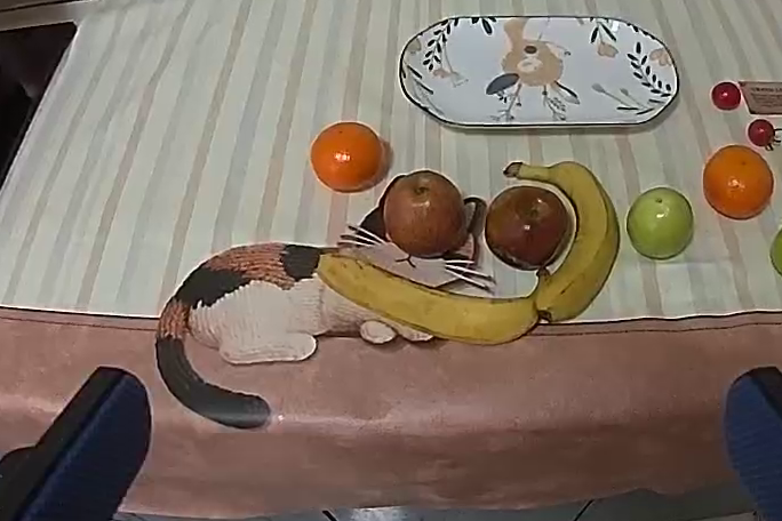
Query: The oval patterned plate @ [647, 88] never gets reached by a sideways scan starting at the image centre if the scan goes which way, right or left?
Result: Left.
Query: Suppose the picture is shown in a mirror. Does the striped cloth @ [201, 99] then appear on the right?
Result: Yes.
